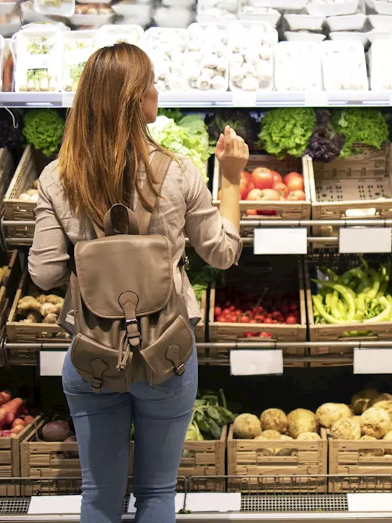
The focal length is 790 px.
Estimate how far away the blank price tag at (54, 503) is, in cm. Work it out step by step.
Edge pixels: (28, 505), (81, 504)
Actual size ≈ 20.9 cm
Apparent size = √((81 − 28)² + (505 − 504)²) = 53 px
Depth = focal length × actual size ÷ apparent size = 790 × 20.9 ÷ 53 = 311.5 cm
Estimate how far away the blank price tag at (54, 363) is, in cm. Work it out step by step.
Edge pixels: (38, 363), (63, 363)
Actual size ≈ 10.3 cm
Apparent size = 63 − 38 = 25 px
Depth = focal length × actual size ÷ apparent size = 790 × 10.3 ÷ 25 = 325.5 cm
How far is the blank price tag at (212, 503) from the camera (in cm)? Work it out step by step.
Edge pixels: (184, 502), (241, 502)
Actual size ≈ 22.5 cm
Apparent size = 241 − 184 = 57 px
Depth = focal length × actual size ÷ apparent size = 790 × 22.5 ÷ 57 = 311.8 cm
